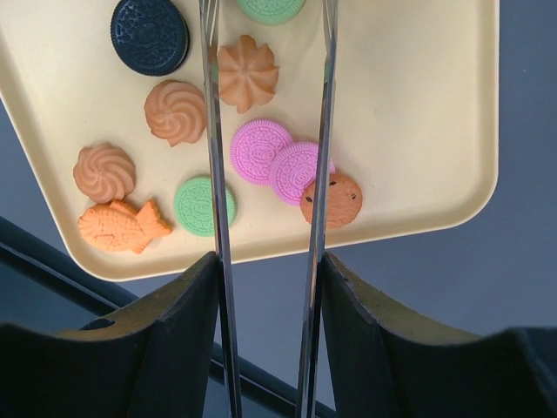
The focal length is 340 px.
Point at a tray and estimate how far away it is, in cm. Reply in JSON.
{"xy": [414, 134], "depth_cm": 22.5}
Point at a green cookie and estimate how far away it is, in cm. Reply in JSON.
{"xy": [194, 195], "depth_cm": 23.7}
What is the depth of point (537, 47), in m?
0.207
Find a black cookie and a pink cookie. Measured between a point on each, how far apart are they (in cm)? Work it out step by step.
Black cookie: at (150, 34), depth ≈ 19.9 cm
Pink cookie: at (258, 141), depth ≈ 22.4 cm
Difference across the image ≈ 8.5 cm
Depth difference = 22.4 - 19.9 = 2.5 cm
Distance = √(difference across the image² + depth difference²) = √(8.5² + 2.5²) = 8.9 cm
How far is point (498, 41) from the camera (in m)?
0.197
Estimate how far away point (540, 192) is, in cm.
23.7
